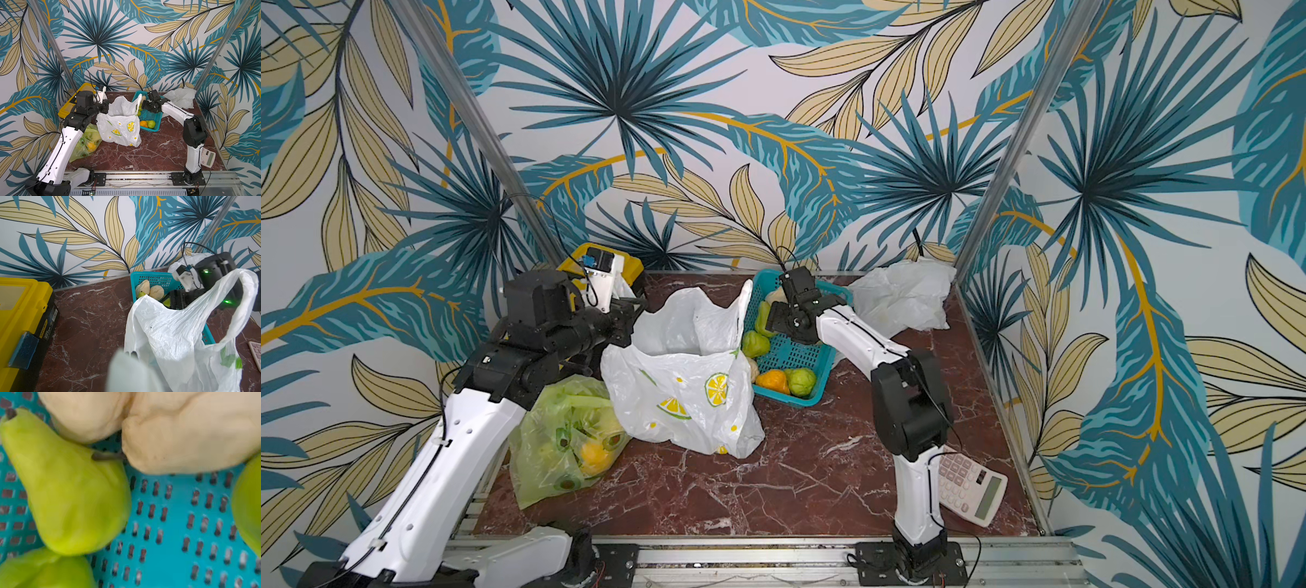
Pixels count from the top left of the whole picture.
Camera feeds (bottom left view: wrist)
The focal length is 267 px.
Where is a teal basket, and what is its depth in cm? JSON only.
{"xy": [170, 563], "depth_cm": 18.4}
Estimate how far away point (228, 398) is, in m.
0.12
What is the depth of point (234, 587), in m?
0.17
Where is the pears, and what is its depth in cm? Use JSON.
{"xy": [66, 494], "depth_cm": 14.5}
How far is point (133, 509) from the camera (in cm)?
19.5
